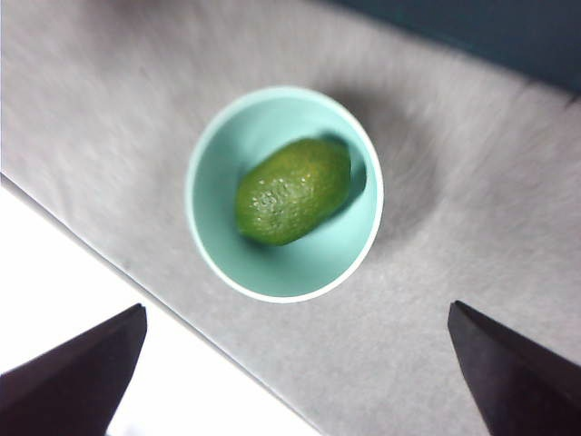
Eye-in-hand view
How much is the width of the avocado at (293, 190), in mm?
around 52 mm
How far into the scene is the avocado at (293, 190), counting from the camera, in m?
around 0.238 m
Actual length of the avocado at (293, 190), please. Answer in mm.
around 83 mm
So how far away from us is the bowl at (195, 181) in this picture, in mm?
around 264 mm
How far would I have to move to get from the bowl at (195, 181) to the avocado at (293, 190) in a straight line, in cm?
around 6.9 cm
